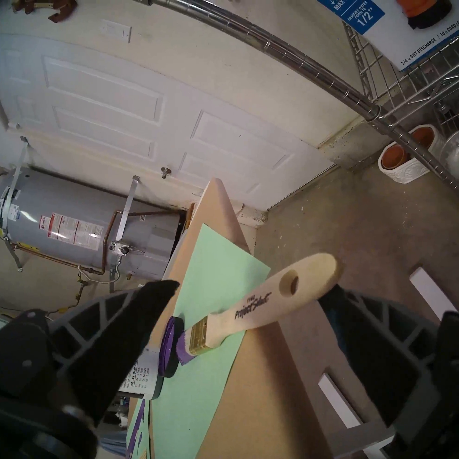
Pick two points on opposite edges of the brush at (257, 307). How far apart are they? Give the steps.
Actual size ~ 1.9 cm
Edges: (249, 292), (266, 324)
Apparent size = sqrt((266 - 249)**2 + (324 - 292)**2) = 36 px
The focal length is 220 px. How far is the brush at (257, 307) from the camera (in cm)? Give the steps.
Depth = focal length * actual size / apparent size = 220 * 1.9 / 36 = 11.6 cm
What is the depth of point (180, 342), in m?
0.212
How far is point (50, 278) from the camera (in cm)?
175.3
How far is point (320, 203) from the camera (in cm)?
128.6
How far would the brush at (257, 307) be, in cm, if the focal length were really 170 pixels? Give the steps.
Depth = focal length * actual size / apparent size = 170 * 1.9 / 36 = 9.0 cm
